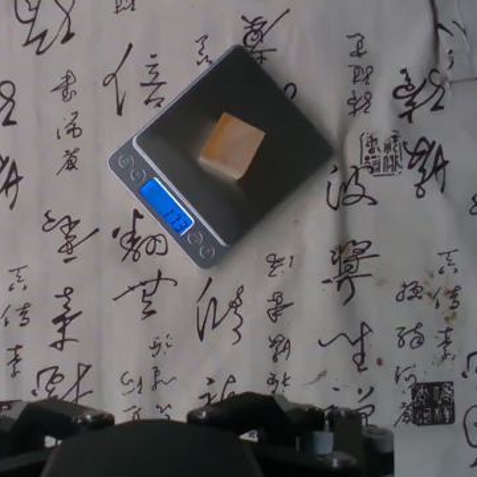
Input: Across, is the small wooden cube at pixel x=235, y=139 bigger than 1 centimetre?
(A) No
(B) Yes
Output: B
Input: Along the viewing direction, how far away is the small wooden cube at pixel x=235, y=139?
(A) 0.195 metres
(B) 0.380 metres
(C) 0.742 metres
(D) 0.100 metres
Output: B
